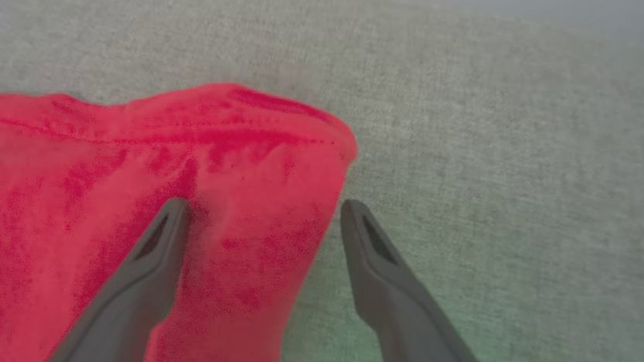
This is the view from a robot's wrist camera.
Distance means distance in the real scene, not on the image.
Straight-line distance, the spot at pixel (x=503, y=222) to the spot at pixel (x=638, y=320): 55 mm.
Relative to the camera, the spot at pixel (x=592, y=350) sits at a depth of 142 mm.
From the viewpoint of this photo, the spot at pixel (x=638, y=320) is 147 mm away.
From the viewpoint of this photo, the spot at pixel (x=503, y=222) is 143 mm away.
